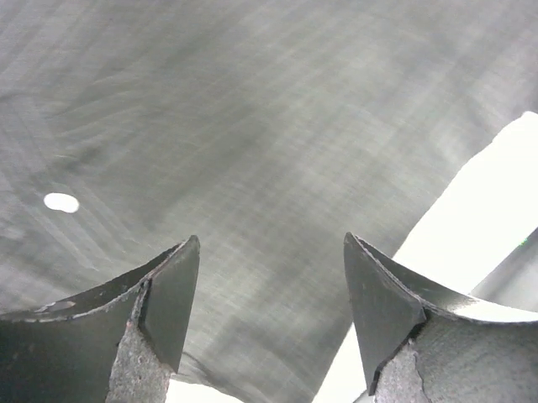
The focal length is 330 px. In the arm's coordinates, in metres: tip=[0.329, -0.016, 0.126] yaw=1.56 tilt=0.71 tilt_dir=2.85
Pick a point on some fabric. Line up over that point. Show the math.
Fabric: pixel (266, 129)
Going straight down, the gripper lands at: (237, 197)
Gap right in the picture: about 0.022 m
Gap up in the picture: about 0.052 m
Picture right, in the arm's axes = (cos(yaw), sin(yaw)) = (cos(1.56), sin(1.56)) = (0.011, 1.000)
Picture up, in the arm's axes = (-sin(yaw), cos(yaw)) = (-1.000, 0.011)
Move = gap right * picture right + gap up * picture up = 0.022 * (0.011, 1.000) + 0.052 * (-1.000, 0.011) = (-0.052, 0.023) m
Goal = tip + move = (0.329, -0.016) + (-0.052, 0.023) = (0.277, 0.007) m
Distance to move = sqrt((-0.052)^2 + 0.023^2) = 0.057 m
Already lined up (within 0.02 m)? 0.057 >= 0.02, so no
